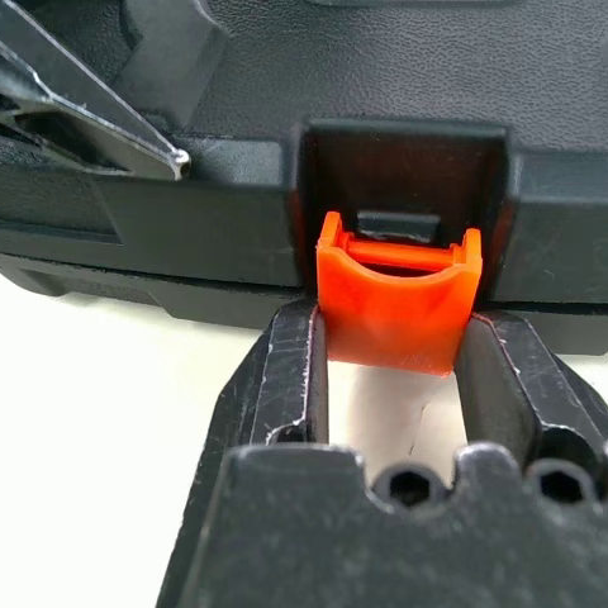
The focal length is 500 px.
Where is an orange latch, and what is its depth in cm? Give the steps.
Pixel: (386, 319)
Edges: (318, 285), (472, 303)
Size in pixels = sqrt((472 - 318)**2 + (303 - 285)**2) = 155 px
Physical size ~ 2.6 cm
Depth = focal length * physical size / size in pixels = 500 * 2.6 / 155 = 8.4 cm
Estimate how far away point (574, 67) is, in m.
0.09
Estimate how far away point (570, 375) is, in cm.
6.9
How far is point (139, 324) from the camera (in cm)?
13.6
